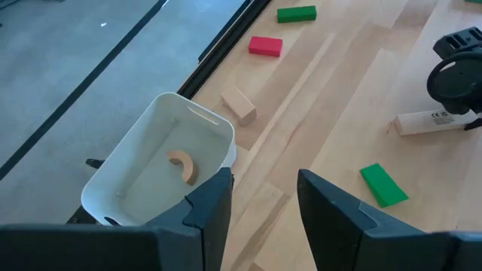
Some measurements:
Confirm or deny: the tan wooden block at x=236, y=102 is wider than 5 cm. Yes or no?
no
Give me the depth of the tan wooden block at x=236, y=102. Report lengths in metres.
0.404 m or so.
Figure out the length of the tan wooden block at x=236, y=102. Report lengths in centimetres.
Somewhere around 6.6 cm.
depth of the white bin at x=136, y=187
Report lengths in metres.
0.396 m, roughly.
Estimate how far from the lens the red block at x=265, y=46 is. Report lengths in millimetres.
The red block at x=265, y=46 sits about 458 mm away.
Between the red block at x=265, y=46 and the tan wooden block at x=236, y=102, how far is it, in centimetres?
Approximately 13.6 cm.
